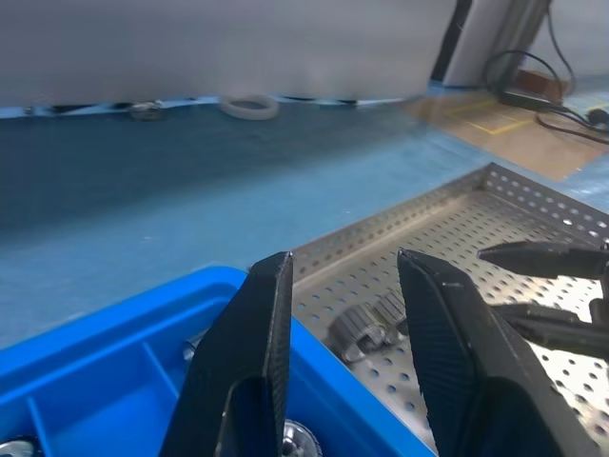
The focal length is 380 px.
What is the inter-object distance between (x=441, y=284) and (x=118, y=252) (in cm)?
28.8

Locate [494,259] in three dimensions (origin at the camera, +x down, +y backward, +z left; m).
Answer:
(0.020, -0.259, -0.133)

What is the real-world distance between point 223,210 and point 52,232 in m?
0.145

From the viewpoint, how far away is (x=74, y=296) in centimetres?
26.0

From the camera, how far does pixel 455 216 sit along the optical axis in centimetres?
44.0

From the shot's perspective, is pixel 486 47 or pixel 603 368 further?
pixel 486 47

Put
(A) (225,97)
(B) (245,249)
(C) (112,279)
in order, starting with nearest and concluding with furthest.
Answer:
1. (C) (112,279)
2. (B) (245,249)
3. (A) (225,97)

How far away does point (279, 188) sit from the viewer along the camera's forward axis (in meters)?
0.423

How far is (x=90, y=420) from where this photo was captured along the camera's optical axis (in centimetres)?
18.0

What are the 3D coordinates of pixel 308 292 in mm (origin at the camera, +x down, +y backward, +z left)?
(50, -298, -4)

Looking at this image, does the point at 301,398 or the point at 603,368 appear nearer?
the point at 301,398

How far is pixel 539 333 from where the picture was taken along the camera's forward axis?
218mm

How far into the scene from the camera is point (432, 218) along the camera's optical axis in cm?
42.6

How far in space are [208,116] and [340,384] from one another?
19.29 inches

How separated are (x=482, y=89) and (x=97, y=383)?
1.142 m

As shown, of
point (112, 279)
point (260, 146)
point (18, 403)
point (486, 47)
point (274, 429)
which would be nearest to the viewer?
point (274, 429)

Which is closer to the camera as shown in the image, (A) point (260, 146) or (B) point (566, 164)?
(A) point (260, 146)

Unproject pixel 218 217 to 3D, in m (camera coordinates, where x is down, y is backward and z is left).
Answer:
(-0.012, -0.361, 0.082)

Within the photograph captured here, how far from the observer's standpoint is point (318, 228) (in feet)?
1.221

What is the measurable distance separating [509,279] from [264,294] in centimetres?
34.7

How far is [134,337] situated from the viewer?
19.3cm

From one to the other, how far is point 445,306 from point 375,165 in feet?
1.540

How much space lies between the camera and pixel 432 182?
504 millimetres
